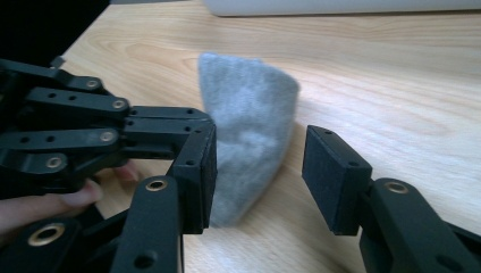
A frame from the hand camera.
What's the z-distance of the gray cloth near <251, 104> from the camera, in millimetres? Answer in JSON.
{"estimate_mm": 105}
